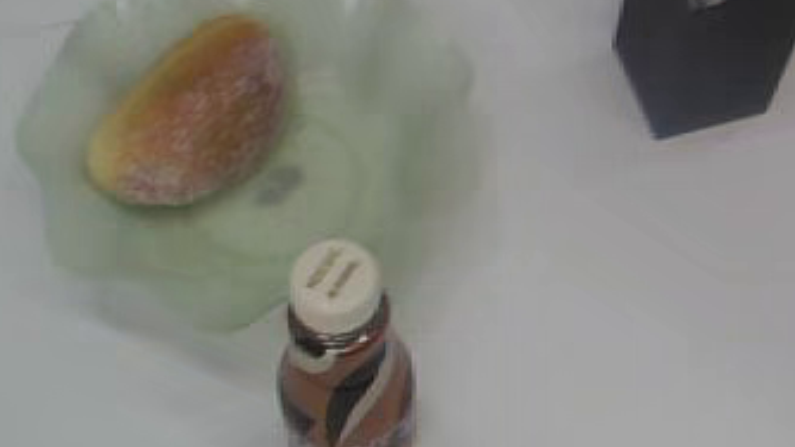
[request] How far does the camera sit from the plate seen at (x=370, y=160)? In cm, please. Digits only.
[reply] 63.3
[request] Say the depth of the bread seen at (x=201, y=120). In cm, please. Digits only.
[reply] 56.5
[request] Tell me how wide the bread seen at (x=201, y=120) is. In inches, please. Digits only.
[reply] 2.6
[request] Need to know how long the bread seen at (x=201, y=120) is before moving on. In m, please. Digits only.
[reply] 0.109
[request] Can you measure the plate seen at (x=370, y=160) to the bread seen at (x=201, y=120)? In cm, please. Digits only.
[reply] 9.8
